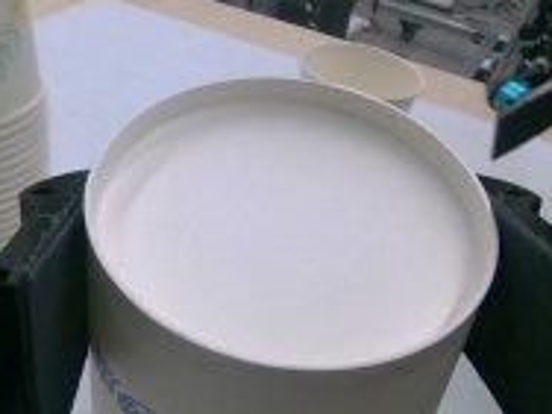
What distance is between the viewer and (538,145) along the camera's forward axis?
521mm

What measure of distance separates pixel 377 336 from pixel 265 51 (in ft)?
1.701

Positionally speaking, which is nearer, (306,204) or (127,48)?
(306,204)

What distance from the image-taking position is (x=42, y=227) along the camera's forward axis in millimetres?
82

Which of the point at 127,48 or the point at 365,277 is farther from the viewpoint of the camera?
the point at 127,48

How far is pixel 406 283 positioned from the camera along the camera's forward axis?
0.087 m

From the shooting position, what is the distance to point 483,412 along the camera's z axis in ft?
0.985

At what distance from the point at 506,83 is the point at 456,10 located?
2.497m

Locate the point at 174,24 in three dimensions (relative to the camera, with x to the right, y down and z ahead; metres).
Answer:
(-0.096, -0.170, 0.589)

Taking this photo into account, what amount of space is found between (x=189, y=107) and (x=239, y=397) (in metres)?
0.051

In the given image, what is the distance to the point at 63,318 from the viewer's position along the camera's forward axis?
3.23 inches

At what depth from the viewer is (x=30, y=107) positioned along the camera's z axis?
26.6 centimetres

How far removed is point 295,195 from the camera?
0.096 m

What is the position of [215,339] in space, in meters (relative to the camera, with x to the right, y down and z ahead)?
(-0.007, 0.016, 0.077)

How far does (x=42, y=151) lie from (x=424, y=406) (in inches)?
9.55

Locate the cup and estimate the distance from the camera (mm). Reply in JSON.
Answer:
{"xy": [280, 300], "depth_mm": 82}

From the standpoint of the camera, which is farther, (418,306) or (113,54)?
(113,54)

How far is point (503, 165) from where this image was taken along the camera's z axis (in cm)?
48.6
